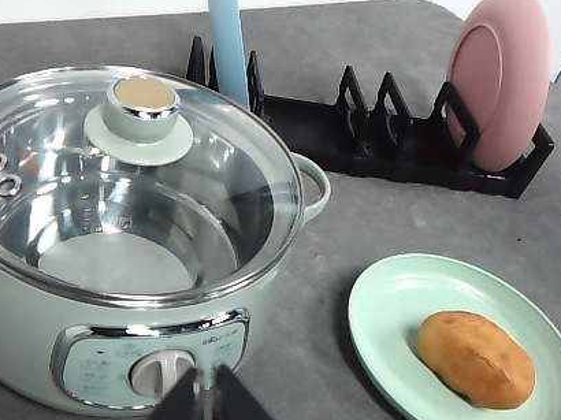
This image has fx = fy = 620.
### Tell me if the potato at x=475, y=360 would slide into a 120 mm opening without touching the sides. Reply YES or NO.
YES

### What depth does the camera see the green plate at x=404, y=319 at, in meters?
0.568

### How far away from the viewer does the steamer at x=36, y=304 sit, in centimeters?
34.3

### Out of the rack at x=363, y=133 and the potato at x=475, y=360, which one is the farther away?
rack

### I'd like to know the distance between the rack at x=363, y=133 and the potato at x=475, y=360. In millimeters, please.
295

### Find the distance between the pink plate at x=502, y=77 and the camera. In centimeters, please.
64.2

